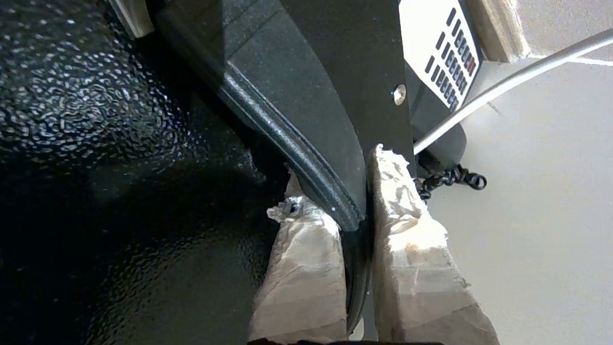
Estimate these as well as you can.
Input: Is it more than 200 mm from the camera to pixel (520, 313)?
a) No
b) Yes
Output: b)
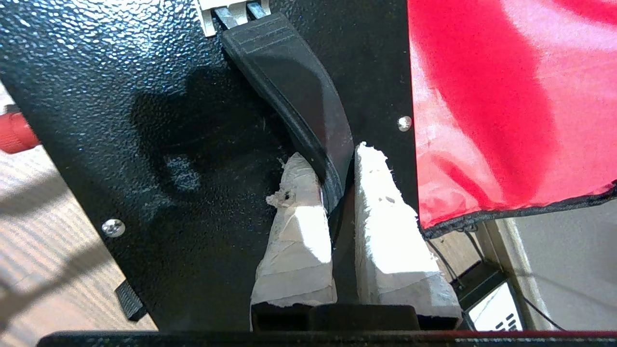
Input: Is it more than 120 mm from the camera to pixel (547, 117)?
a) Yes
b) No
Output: a)
